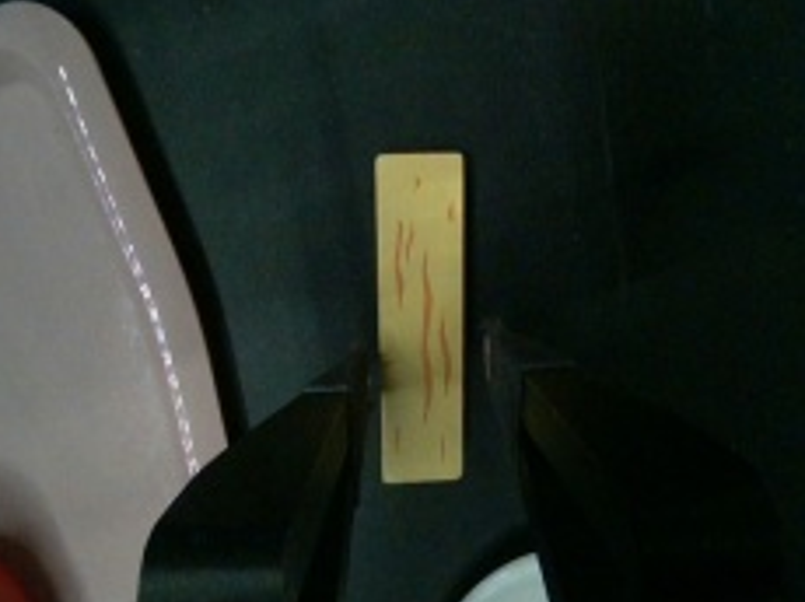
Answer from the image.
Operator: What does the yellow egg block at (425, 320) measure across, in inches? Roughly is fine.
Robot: Approx. 1 in
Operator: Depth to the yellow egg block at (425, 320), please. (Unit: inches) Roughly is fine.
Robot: Approx. 7 in
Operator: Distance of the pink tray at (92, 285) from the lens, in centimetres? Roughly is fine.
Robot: Approx. 17 cm
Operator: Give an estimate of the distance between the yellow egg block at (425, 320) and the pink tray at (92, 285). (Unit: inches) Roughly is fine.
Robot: Approx. 4 in
